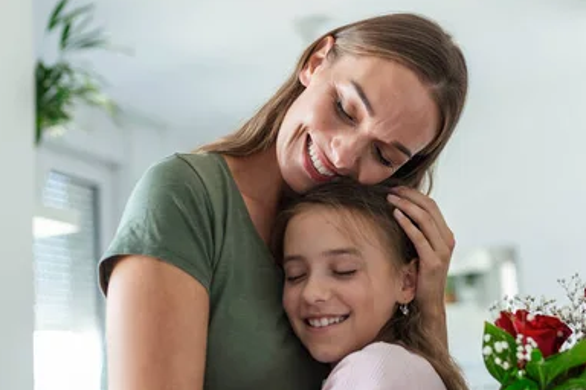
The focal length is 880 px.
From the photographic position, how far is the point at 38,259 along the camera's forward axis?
14.6 ft

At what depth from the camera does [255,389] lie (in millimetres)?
1022

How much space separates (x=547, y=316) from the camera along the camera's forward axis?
1068 mm

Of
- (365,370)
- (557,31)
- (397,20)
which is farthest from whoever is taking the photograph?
(557,31)

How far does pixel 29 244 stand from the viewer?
7.72 feet

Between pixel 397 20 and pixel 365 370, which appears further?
pixel 397 20

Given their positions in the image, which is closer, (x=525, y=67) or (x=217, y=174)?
(x=217, y=174)

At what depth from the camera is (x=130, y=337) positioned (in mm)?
895

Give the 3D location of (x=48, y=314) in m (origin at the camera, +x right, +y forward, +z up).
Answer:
(-1.22, 4.45, -0.60)

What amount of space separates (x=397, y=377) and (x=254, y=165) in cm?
37

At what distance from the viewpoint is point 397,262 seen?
1.22m

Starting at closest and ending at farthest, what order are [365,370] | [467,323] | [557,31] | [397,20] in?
[365,370] < [397,20] < [557,31] < [467,323]

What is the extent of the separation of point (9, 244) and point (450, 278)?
3323 mm

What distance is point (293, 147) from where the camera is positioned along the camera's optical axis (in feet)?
3.85

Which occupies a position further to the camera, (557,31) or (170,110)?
(170,110)

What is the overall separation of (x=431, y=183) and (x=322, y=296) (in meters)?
0.38

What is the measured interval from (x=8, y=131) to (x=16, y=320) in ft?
1.61

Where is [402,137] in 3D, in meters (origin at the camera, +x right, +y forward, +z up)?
(0.14, 1.16, 0.08)

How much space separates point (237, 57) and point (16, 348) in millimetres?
2413

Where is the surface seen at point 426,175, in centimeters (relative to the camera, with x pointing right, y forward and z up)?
(23, 152, 3)

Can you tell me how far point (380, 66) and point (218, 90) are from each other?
12.5ft

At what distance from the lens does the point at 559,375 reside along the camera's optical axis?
993mm

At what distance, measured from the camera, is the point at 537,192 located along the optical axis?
5018mm
